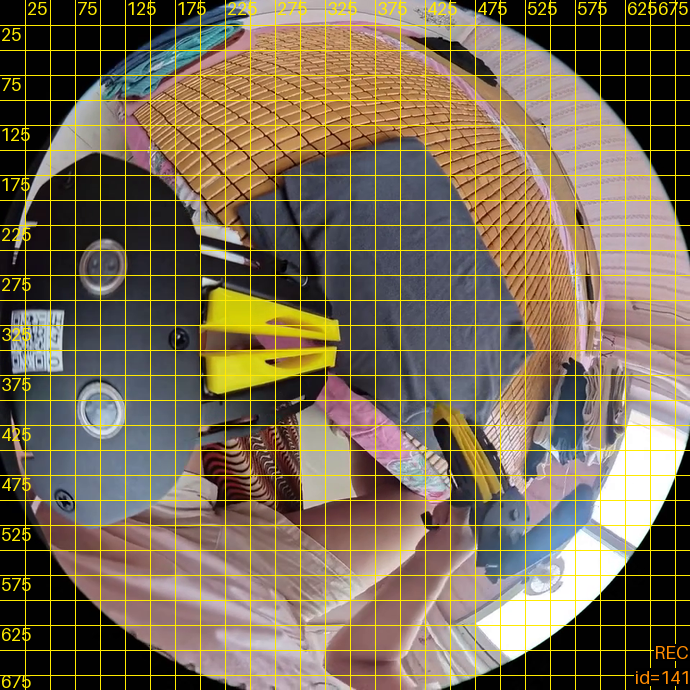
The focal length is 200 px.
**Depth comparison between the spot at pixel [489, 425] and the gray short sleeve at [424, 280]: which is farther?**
The spot at pixel [489, 425].

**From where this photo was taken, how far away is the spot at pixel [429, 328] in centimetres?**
~29.6cm.

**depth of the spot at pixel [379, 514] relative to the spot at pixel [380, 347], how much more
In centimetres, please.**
~5.7cm.

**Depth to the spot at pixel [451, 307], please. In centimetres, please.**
~30.1cm.

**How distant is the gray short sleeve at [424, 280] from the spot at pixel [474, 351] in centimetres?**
~16.8cm.

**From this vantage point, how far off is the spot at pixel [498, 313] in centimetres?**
~33.1cm.

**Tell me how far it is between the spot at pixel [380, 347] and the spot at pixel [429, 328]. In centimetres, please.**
~8.9cm.

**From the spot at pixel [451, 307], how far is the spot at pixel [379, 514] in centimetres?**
~43.8cm.

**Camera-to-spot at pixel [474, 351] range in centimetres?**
~32.4cm.

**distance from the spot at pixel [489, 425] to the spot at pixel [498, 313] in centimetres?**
~26.8cm.

